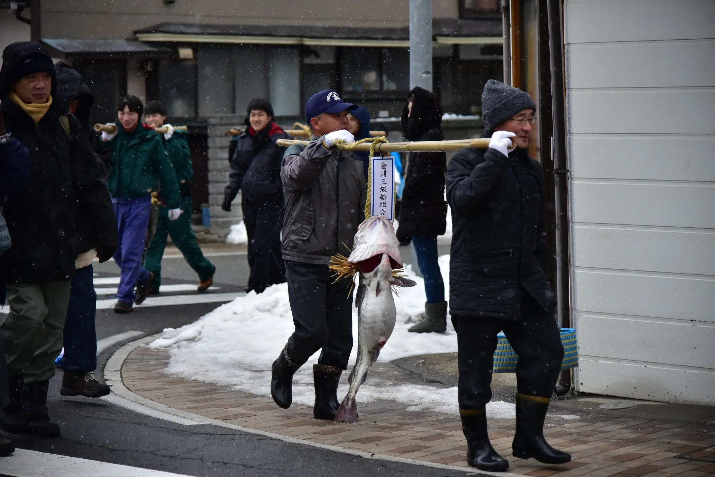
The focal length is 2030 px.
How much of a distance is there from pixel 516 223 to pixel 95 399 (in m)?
4.76

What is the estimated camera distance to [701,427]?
1181 centimetres

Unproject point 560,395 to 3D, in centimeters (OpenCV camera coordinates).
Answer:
(136, 106, 1365)

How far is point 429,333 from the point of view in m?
18.3

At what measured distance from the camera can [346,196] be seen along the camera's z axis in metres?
12.1

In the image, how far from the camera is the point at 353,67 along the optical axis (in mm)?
58594

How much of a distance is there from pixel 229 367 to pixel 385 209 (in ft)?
16.6

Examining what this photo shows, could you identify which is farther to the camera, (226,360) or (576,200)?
(226,360)

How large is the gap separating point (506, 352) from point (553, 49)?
3.30 metres

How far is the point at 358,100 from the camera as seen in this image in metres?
59.1

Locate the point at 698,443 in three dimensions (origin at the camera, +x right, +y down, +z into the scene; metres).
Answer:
(1.85, 1.11, 10.98)

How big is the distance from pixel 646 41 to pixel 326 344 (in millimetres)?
2894

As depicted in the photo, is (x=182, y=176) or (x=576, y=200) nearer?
(x=576, y=200)

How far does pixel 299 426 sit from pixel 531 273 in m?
2.60

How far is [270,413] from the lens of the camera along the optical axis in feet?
42.4

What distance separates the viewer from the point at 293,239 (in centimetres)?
1205

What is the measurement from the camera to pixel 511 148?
979 cm

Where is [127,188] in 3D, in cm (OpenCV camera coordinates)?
(-243, -53, 2141)

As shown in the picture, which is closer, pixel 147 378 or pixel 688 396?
pixel 688 396

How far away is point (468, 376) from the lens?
10078 millimetres

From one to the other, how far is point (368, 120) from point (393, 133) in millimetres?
40809

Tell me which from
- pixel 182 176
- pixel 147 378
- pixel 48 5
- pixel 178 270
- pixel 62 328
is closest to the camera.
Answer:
pixel 62 328

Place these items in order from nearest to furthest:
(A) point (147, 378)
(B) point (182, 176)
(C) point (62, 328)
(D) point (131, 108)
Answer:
(C) point (62, 328) < (A) point (147, 378) < (D) point (131, 108) < (B) point (182, 176)
